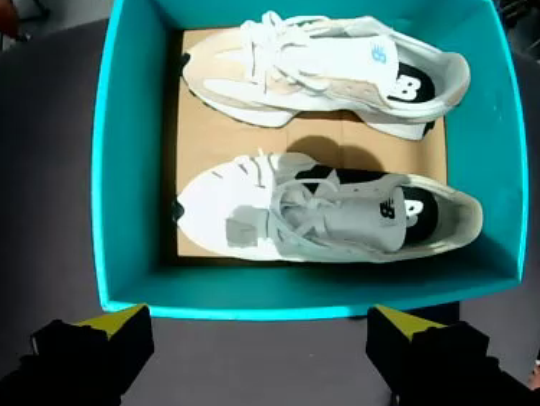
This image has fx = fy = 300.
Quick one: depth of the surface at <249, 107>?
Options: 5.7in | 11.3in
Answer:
11.3in
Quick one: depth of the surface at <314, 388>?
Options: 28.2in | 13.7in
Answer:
13.7in
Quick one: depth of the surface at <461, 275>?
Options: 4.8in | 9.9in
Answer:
9.9in
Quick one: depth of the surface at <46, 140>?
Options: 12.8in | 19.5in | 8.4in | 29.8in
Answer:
12.8in
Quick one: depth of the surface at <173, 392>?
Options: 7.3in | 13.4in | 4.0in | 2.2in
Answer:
13.4in
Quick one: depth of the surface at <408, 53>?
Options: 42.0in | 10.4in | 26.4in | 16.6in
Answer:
10.4in
